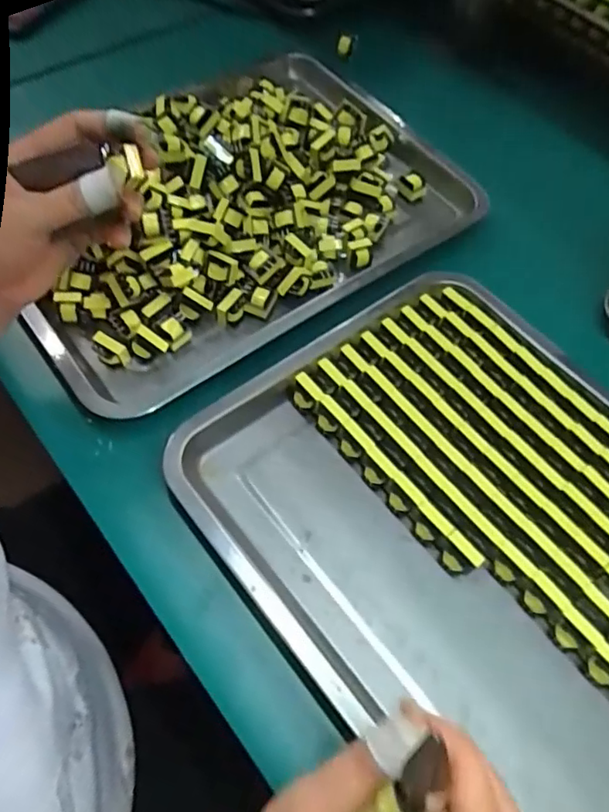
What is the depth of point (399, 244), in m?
0.47
